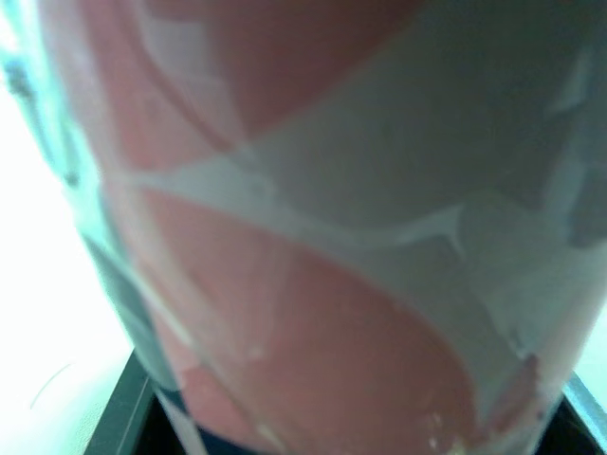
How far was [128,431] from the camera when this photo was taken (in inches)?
2.41

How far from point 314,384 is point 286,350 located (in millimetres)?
22

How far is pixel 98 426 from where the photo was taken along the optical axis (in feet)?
0.210

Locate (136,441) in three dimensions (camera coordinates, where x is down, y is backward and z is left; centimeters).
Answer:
(3.8, -6.5, 3.0)

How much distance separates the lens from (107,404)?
62 mm

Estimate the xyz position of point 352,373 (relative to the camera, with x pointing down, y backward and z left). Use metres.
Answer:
(0.028, -0.071, -0.009)

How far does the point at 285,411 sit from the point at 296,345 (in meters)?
0.047

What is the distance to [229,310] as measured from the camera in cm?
10.9

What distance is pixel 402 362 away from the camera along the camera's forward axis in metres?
0.076

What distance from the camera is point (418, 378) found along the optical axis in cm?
6.9

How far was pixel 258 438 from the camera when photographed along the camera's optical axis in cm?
6.0

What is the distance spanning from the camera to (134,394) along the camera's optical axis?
5.9cm

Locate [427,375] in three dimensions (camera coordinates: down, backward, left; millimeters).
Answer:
(29, -71, -24)

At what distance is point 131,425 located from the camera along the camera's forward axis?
62 mm

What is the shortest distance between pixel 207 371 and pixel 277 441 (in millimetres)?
15
